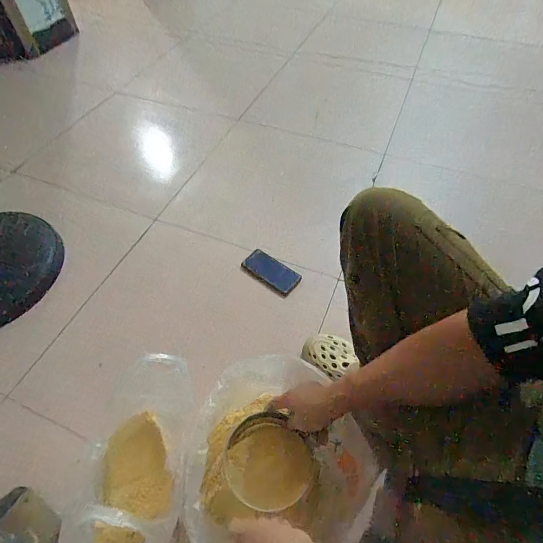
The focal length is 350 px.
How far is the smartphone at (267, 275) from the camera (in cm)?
100.9
